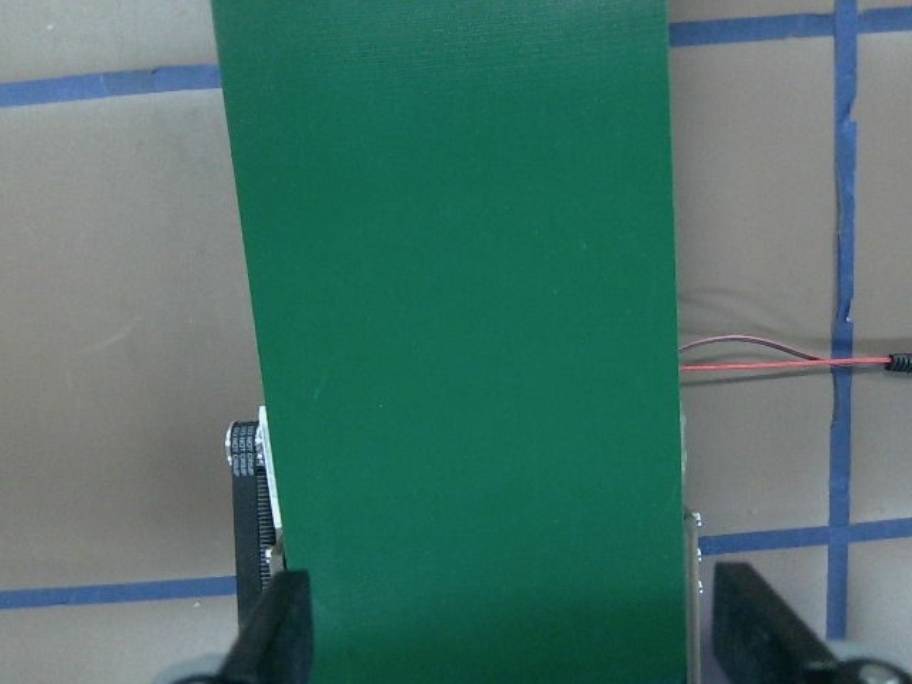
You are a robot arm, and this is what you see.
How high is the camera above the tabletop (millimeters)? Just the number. 305
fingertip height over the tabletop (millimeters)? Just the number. 156
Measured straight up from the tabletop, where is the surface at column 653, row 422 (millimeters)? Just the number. 73
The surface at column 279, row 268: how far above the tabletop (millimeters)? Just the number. 72
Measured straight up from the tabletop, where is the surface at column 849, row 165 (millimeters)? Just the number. 0
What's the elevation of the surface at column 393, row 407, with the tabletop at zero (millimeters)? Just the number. 71
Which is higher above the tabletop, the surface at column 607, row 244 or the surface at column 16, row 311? surface at column 607, row 244
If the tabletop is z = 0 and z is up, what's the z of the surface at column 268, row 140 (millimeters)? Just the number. 72
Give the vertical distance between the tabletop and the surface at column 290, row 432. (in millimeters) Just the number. 73
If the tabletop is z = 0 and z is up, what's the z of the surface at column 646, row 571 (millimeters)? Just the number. 72
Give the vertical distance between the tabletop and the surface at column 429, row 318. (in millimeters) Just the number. 71
